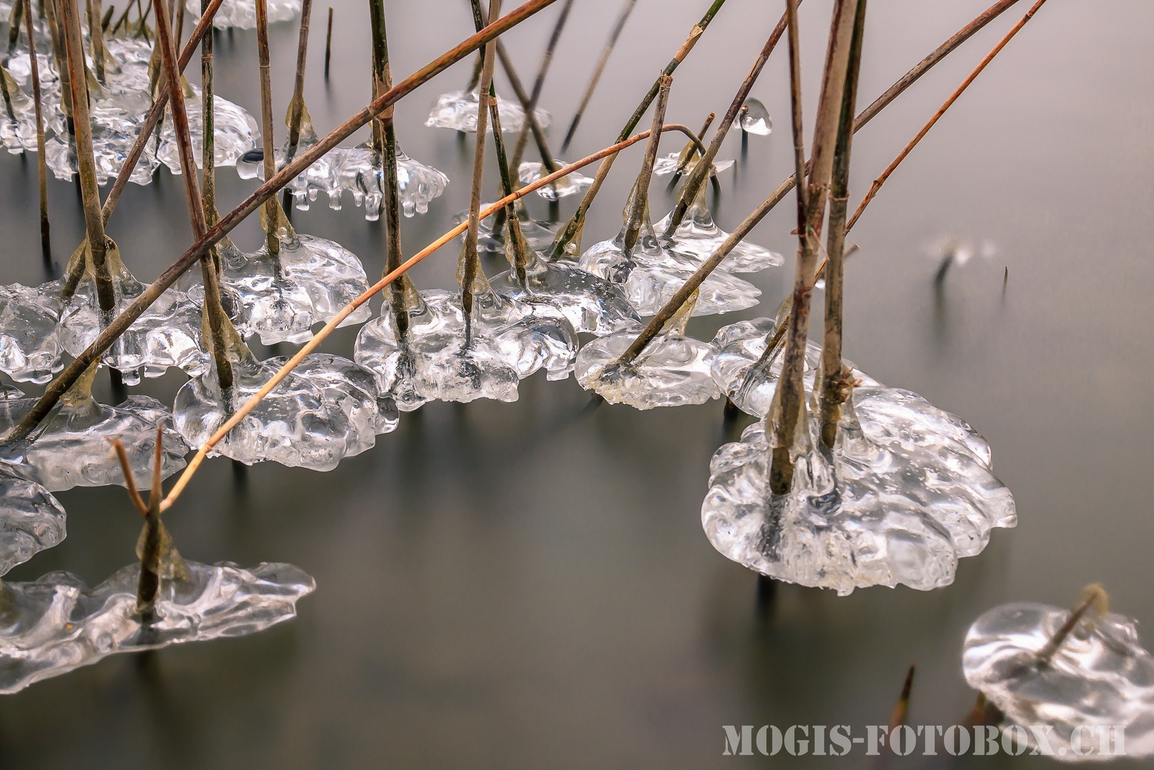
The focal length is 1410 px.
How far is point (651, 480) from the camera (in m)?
0.54
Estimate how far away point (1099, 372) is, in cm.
62.3
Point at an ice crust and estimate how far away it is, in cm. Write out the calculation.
Pixel: (458, 360)
Edges: (355, 356), (576, 342)
Size in the image = sqrt((576 - 355)^2 + (356 - 342)^2) = 221 px
Real size: about 8.9 cm
Distance = focal length * real size / size in the image = 1410 * 8.9 / 221 = 56.8 cm
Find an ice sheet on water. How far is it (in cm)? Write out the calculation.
Pixel: (861, 499)
Edges: (702, 515), (1001, 485)
Size in the image = sqrt((1001 - 702)^2 + (515 - 485)^2) = 301 px
Real size: about 10.3 cm
Distance = focal length * real size / size in the image = 1410 * 10.3 / 301 = 48.2 cm
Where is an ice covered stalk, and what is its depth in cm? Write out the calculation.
Pixel: (647, 167)
Edges: (627, 253), (668, 75)
Size in the image = sqrt((668 - 627)^2 + (253 - 75)^2) = 183 px
Real size: about 7.9 cm
Distance = focal length * real size / size in the image = 1410 * 7.9 / 183 = 60.9 cm
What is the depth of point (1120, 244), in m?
0.74
